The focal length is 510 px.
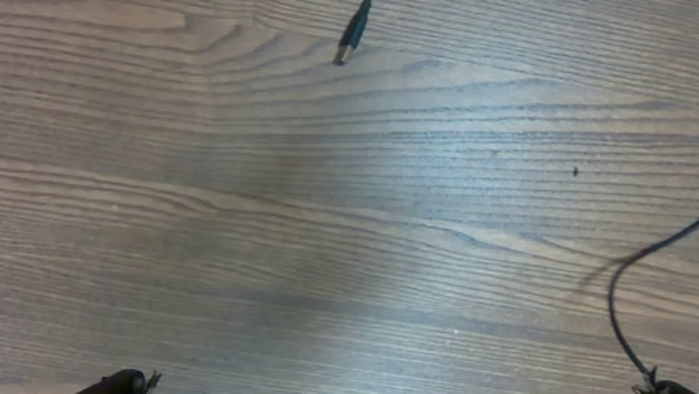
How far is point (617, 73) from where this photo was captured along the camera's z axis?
14.76 inches

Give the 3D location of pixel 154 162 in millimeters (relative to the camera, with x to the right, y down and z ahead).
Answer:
(-141, -24, 389)

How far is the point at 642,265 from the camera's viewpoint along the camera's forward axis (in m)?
0.38

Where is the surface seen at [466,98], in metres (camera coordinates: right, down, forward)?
(0.089, -0.074, 0.379)

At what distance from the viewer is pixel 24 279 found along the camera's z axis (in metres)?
0.40

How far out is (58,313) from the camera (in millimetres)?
396

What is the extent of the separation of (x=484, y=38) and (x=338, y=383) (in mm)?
288

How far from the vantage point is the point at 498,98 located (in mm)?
379

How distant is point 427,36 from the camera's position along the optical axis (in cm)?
37.8

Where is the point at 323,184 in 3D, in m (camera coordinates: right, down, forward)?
(-0.019, -0.009, 0.386)

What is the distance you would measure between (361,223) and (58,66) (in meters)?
0.24

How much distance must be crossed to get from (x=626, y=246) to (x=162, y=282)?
1.184 feet

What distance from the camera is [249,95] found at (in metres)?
0.38

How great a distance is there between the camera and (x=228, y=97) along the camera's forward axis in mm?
385

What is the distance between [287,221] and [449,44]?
180 millimetres

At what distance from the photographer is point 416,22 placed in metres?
0.38

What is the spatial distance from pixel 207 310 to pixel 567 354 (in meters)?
0.28

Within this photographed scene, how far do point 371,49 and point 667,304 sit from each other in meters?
0.31
